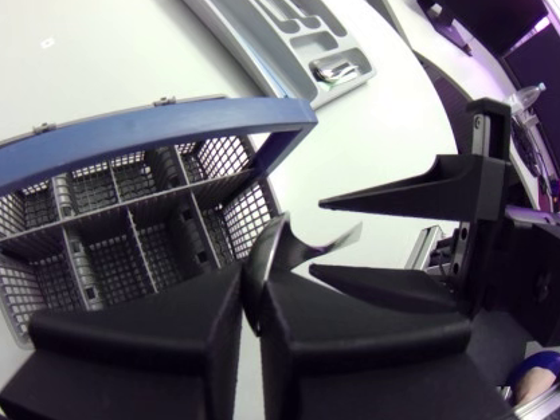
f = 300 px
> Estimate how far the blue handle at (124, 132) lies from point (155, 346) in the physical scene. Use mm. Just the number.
93
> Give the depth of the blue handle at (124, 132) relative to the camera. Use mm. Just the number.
103
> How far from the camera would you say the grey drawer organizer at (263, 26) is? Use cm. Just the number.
42.4
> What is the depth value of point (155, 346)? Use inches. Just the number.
1.5
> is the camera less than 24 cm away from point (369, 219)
nope
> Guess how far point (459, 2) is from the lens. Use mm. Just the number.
844
